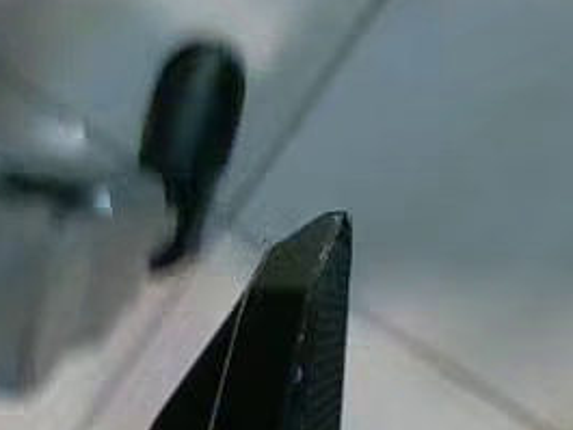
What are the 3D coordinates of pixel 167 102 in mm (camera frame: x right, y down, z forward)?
(-84, -82, 649)

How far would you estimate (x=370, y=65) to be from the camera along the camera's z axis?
655mm

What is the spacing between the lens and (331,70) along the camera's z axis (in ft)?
2.169

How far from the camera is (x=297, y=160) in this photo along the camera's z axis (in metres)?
0.678

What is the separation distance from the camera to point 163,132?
0.647 metres

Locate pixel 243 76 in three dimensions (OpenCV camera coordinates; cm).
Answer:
(-3.2, -10.6, 67.5)

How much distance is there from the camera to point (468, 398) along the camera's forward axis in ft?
2.364

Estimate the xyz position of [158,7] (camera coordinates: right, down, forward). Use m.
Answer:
(-0.094, -0.156, 0.668)

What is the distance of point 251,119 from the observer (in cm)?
67.5

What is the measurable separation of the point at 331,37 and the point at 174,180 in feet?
0.508

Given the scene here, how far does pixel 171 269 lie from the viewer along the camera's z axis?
70.0 cm

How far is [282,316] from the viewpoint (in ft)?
0.295

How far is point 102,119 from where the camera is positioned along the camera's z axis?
696 millimetres

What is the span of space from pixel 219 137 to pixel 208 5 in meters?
0.100
